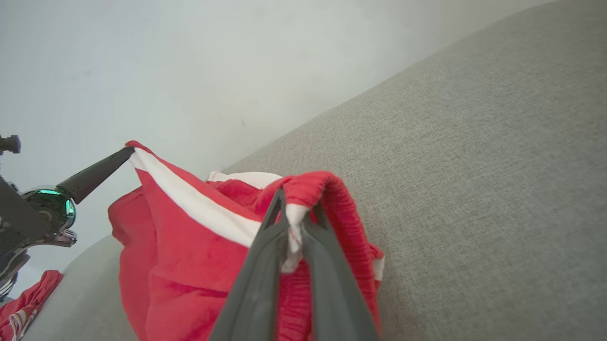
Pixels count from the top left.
(1) When you look at this picture and think about how far things are from the camera, which would you say is nearer, point (549, 286) or point (372, 119)? Tell me briefly.
Solution: Pretty sure it's point (549, 286).
(2) depth of point (81, 120)
I need it in centimetres. Tell me briefly.
Solution: 50.1 cm.
(3) For this image, determine the depth of point (300, 121). I need it in centimetres. Tell me briefly.
Solution: 50.9 cm.
(4) what is distance between point (549, 286) and point (518, 274)
I need it in centimetres. Tell me briefly.
Solution: Straight line: 1.1 cm.
(5) closer to camera: point (515, 114) or point (518, 274)? Tell me briefly.
Solution: Point (518, 274) is nearer the lens.
(6) Quick one: depth of point (402, 317), in centimetres? Tell me briefly.
Solution: The depth is 11.0 cm.
(7) In three-dimensional space, how far apart are point (81, 120) and point (372, 119), in centimetres? Tell me briefly.
Solution: It's about 62.9 cm.
(8) What distance is there between point (515, 114) and point (300, 121), in centimetres? Tell me briefly.
Solution: They're about 39.8 cm apart.
